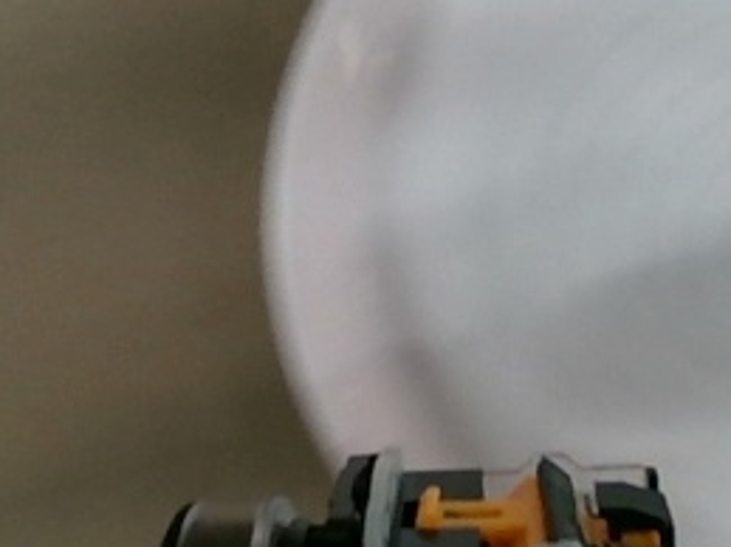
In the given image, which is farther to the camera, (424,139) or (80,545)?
(80,545)

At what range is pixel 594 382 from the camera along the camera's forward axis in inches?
7.78

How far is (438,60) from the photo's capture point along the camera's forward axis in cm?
18.0

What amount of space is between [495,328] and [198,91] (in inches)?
2.72

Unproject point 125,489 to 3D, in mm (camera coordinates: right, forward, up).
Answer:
(-51, 248, -47)

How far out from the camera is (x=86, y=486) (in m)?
0.25

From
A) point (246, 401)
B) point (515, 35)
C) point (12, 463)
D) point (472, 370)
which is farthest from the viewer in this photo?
point (12, 463)

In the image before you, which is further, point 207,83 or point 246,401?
point 246,401

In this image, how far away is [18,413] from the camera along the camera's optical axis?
247mm

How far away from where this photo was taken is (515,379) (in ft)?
0.66

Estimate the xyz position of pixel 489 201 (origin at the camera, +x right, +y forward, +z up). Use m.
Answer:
(0.022, 0.189, 0.013)

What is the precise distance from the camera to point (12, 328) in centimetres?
23.8

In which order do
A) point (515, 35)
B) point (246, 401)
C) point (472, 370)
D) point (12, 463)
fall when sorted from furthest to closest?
point (12, 463) → point (246, 401) → point (472, 370) → point (515, 35)

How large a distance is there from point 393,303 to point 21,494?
11.0 centimetres

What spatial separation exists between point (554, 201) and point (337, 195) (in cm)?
3.7

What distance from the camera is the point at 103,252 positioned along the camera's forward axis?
0.733 feet

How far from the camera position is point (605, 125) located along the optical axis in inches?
7.00

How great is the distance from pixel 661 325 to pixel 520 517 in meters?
0.06

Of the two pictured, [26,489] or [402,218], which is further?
[26,489]

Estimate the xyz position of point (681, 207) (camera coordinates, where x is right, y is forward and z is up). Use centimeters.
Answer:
(5.4, 18.0, 1.1)

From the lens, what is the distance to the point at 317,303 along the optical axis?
195 millimetres
